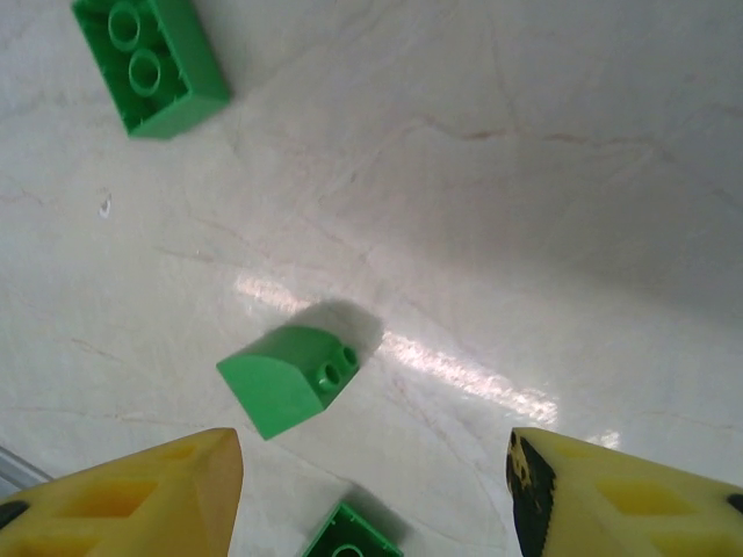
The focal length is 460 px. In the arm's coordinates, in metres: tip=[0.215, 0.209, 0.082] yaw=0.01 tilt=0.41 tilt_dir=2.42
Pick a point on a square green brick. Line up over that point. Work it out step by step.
Square green brick: at (148, 45)
Where the gripper would land: (435, 341)
Error right in the picture ≈ -0.093 m
Error up in the picture ≈ 0.101 m
Picture right, in the arm's axes = (cos(yaw), sin(yaw)) = (cos(0.01), sin(0.01)) = (1.000, 0.010)
Picture up, in the arm's axes = (-sin(yaw), cos(yaw)) = (-0.010, 1.000)
Move = error right × picture right + error up × picture up = -0.093 × (1.000, 0.010) + 0.101 × (-0.010, 1.000) = (-0.094, 0.100) m
Goal = tip + move = (0.215, 0.209) + (-0.094, 0.100) = (0.121, 0.309) m
Length of the move = √((-0.094)² + 0.100²) = 0.137 m
Already lined up (within 0.02 m)? 0.137 ≥ 0.02, so no
